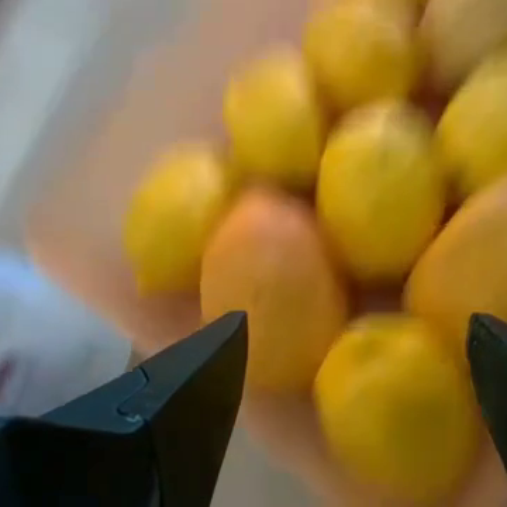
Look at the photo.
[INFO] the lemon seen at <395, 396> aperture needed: 0.056 m.
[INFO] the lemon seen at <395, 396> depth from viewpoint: 0.132 m.
